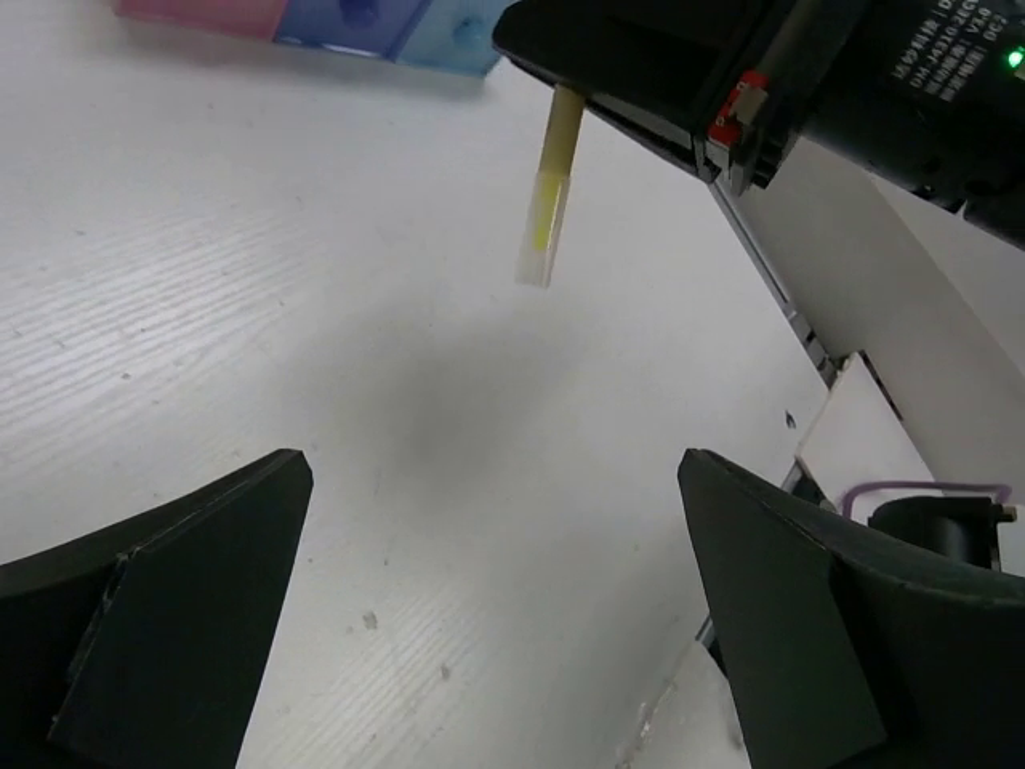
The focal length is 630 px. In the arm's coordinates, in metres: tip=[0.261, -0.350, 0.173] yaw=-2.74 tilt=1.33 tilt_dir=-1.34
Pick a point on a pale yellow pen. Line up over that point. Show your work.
Pale yellow pen: pixel (538, 247)
Where the gripper would land: (293, 548)
Offset right in the picture ≈ 0.031 m
Offset up in the picture ≈ 0.086 m
Picture right, in the arm's axes = (cos(yaw), sin(yaw)) = (cos(-2.74), sin(-2.74)) = (-0.920, -0.391)
Picture up, in the arm's axes = (-sin(yaw), cos(yaw)) = (0.391, -0.920)
Move = offset right · picture right + offset up · picture up = 0.031 · (-0.920, -0.391) + 0.086 · (0.391, -0.920) = (0.005, -0.091) m
New position = tip + move = (0.261, -0.350) + (0.005, -0.091) = (0.266, -0.441) m
Distance to move = √(0.005² + (-0.091)²) = 0.091 m
Lined up before the move (within 0.02 m)? 0.091 ≥ 0.02, so no
